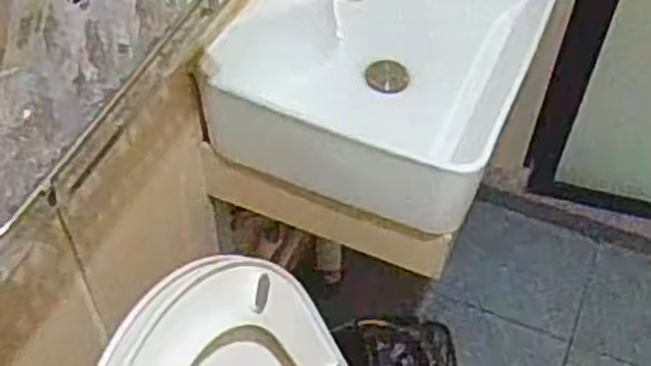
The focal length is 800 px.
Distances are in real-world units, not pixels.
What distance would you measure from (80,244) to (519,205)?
1.094 metres

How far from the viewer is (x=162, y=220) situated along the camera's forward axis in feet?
3.473

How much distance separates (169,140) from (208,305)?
0.324 meters

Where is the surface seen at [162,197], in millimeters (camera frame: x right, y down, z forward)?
(-207, 19, 1033)

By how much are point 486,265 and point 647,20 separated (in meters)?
0.597

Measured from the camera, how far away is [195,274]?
0.737m

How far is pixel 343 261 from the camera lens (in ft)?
5.221

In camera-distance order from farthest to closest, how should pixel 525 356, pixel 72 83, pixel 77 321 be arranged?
pixel 525 356
pixel 77 321
pixel 72 83

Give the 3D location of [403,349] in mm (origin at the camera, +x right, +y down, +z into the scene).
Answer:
(129, 277, 1303)

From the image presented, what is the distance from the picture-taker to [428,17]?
4.033 feet

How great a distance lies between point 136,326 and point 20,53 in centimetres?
23.9

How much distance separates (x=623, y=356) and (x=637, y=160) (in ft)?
1.339

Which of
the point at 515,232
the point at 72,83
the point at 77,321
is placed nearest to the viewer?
the point at 72,83

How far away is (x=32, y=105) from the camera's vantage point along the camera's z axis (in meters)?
0.630

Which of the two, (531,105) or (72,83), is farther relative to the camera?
(531,105)

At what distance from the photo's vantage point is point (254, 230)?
1397mm

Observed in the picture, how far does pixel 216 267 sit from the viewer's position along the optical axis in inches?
29.74

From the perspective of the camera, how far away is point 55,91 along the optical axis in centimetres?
64.7

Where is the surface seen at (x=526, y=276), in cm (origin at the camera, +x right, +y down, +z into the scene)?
(43.0, 20.1, 167.4)

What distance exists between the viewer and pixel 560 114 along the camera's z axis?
1.623m

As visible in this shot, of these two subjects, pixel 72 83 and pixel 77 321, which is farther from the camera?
pixel 77 321

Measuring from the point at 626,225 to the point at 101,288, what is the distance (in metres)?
1.164

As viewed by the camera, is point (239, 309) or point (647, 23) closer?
point (239, 309)
